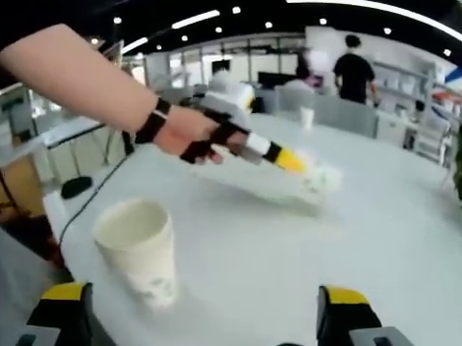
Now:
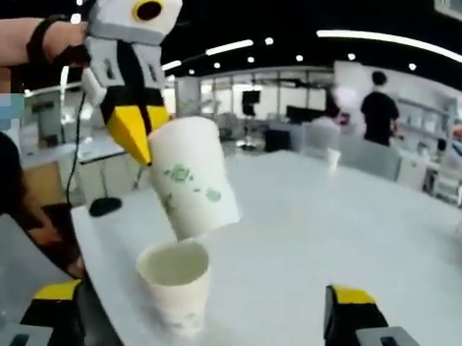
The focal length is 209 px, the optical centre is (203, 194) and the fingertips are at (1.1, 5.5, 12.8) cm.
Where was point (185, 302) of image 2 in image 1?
[148, 267]
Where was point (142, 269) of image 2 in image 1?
[97, 234]
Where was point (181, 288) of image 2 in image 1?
[138, 251]
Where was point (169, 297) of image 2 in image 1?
[130, 262]
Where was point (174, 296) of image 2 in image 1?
[133, 260]
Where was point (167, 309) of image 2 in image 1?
[131, 275]
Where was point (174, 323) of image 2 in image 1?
[144, 293]
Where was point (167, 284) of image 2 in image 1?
[123, 246]
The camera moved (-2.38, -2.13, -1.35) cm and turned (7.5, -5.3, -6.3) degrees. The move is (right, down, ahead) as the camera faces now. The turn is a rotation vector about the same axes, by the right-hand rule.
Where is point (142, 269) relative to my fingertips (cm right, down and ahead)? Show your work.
In image 1: (97, 234)
Lens distortion: too large to triangulate
Depth: about 19.3 cm
Right of the camera: about -6.2 cm
Down from the camera: about 7.5 cm
Offset = (right, down, depth) - fingertips = (-6.2, 7.5, 19.3) - (1.1, 5.5, 12.8) = (-7.3, 2.0, 6.5) cm
Would the fingertips close on that exact spot? no
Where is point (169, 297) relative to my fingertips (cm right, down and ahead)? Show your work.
In image 1: (130, 262)
Lens distortion: too large to triangulate
Depth: about 17.2 cm
Right of the camera: about -3.1 cm
Down from the camera: about 9.3 cm
Offset = (right, down, depth) - fingertips = (-3.1, 9.3, 17.2) - (1.1, 5.5, 12.8) = (-4.2, 3.8, 4.4) cm
Would the fingertips close on that exact spot? no
